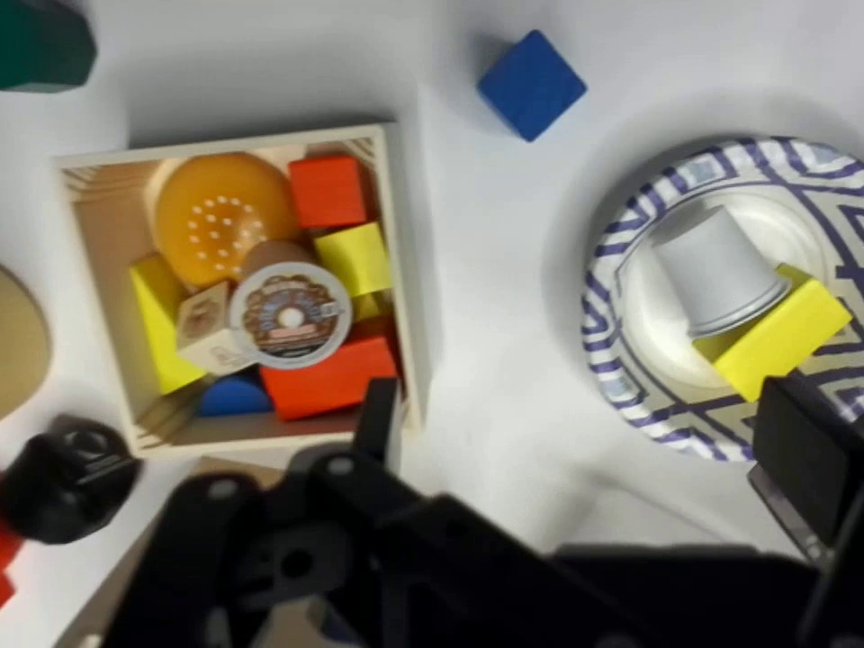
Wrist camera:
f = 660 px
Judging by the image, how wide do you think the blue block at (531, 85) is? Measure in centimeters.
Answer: 3.1 cm.
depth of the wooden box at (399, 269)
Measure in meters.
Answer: 0.268 m.
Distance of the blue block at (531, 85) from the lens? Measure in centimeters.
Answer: 24.7 cm.
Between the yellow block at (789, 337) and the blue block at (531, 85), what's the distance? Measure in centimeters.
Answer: 16.6 cm.
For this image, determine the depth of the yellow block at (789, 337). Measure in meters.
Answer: 0.302 m.
